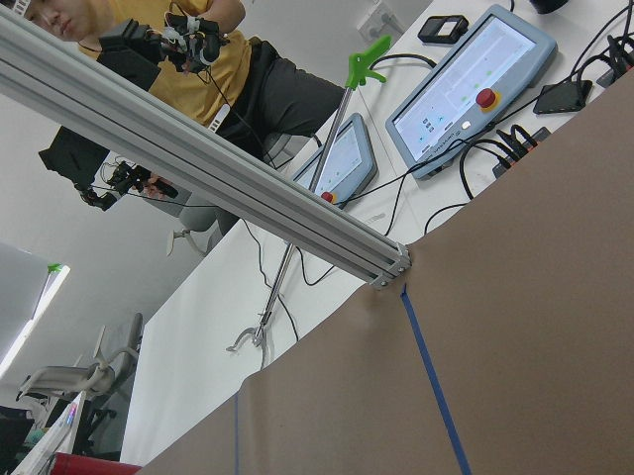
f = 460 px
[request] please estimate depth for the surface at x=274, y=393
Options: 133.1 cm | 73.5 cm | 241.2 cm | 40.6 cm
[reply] 73.5 cm
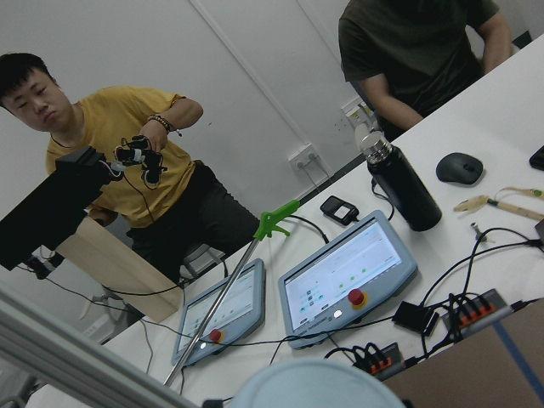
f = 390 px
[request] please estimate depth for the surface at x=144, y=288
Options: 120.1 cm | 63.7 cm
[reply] 120.1 cm
